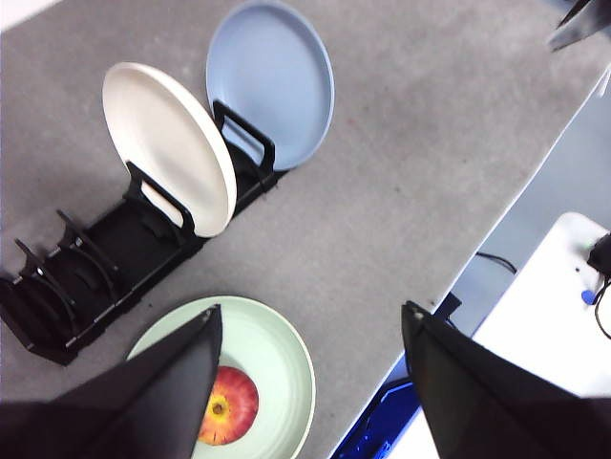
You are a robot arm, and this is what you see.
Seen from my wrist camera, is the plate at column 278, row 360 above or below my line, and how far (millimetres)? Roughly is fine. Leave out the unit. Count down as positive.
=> +228
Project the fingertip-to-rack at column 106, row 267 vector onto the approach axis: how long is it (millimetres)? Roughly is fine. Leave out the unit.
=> 293
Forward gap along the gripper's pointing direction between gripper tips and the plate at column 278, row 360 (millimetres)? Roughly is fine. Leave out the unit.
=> 281
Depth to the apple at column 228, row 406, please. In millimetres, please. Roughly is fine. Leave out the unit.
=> 398
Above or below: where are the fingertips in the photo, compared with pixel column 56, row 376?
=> above
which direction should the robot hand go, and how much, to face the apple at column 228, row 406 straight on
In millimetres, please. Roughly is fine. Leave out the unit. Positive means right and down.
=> [-77, +219]
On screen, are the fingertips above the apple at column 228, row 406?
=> yes
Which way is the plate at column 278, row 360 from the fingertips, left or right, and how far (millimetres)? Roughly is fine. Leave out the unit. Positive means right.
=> -38
